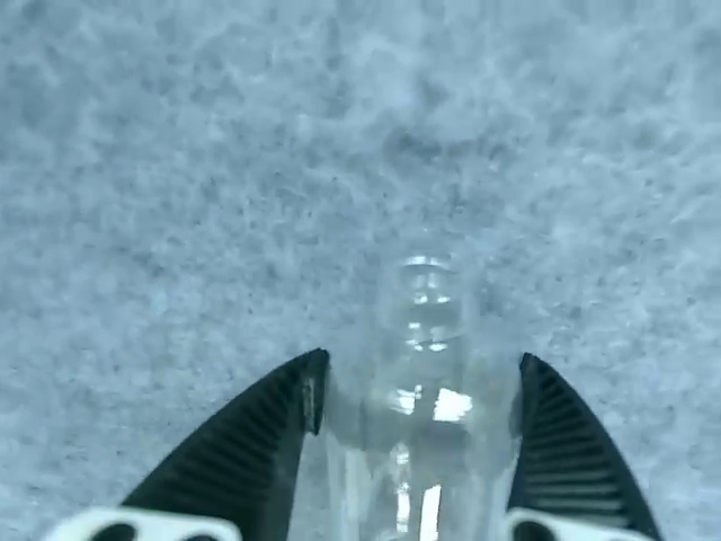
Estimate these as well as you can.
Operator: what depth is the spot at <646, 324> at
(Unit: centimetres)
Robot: 11.5 cm.
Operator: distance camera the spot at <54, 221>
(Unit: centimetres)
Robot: 12.0 cm.
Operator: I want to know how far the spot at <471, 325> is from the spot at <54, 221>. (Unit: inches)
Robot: 4.0 in.
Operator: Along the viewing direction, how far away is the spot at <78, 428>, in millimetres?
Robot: 154 mm.
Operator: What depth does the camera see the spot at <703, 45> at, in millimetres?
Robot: 89 mm.
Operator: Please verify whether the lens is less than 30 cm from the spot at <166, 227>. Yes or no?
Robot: Yes.
